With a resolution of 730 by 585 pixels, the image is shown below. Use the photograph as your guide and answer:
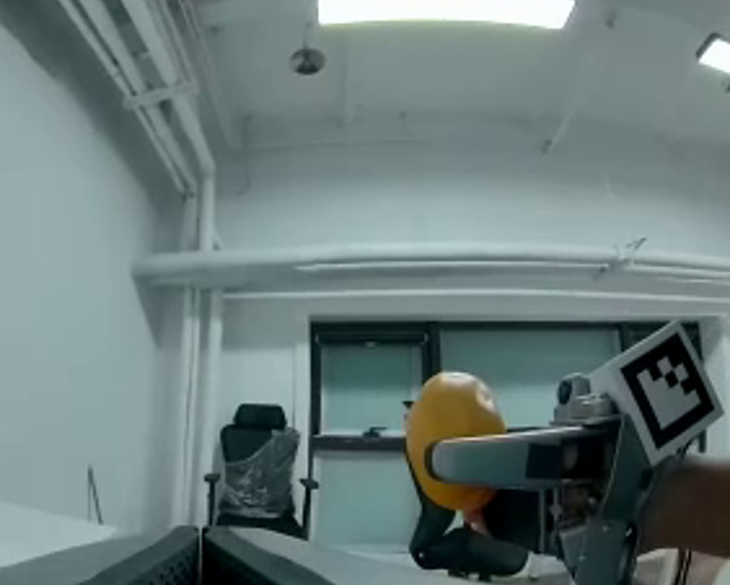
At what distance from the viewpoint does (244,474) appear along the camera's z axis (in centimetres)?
224.8

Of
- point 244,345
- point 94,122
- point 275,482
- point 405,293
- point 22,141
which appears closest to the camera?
point 22,141

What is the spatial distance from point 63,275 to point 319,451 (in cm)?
218.1

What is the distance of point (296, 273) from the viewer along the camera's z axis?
2.414 m

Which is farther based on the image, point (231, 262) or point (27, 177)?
point (231, 262)

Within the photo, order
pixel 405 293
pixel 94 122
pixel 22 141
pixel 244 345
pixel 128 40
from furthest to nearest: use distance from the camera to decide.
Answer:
pixel 405 293, pixel 244 345, pixel 94 122, pixel 128 40, pixel 22 141

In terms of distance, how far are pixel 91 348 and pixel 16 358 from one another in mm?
572

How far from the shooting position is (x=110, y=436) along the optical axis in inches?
70.13

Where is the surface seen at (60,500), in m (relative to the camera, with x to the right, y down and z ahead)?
(-1.336, 0.993, 1.265)

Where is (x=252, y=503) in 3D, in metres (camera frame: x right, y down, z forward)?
(-0.624, 1.332, 2.184)

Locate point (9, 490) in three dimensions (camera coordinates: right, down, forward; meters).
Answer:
(-1.314, 0.787, 0.954)

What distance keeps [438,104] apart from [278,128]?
123.5 centimetres

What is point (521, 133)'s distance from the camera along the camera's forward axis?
10.974 feet

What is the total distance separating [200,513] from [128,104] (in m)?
2.548

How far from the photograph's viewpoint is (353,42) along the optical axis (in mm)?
2417

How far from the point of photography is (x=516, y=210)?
3.117m

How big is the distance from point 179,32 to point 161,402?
2.425 meters

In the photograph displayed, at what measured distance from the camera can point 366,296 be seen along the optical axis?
2931 mm

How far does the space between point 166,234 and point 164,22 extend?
60.02 inches

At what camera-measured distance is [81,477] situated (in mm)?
1456

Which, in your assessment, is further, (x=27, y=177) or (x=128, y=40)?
(x=128, y=40)

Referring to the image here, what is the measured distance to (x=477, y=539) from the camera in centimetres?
191.9

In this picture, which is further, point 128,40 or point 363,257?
point 363,257
